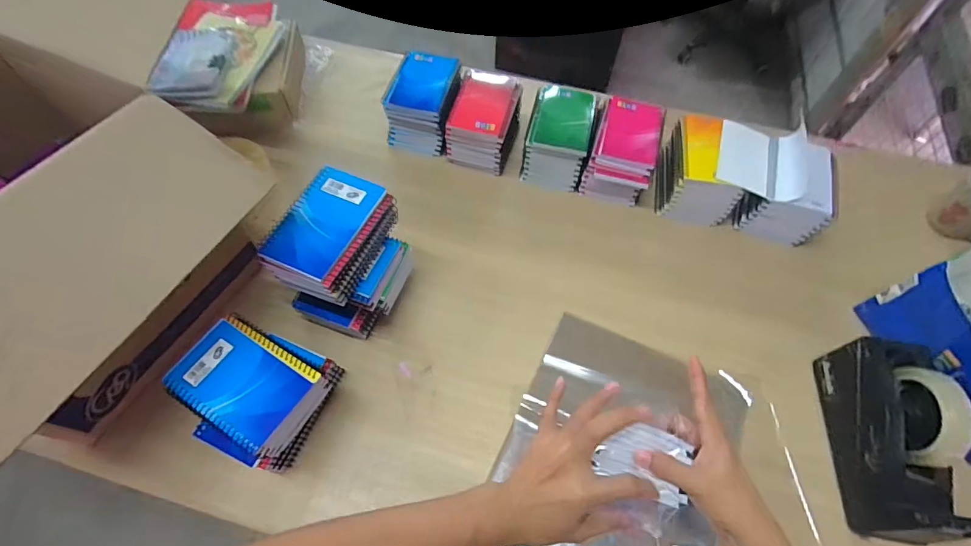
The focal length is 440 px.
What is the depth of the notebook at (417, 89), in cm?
70.8
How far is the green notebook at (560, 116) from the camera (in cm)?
68.7
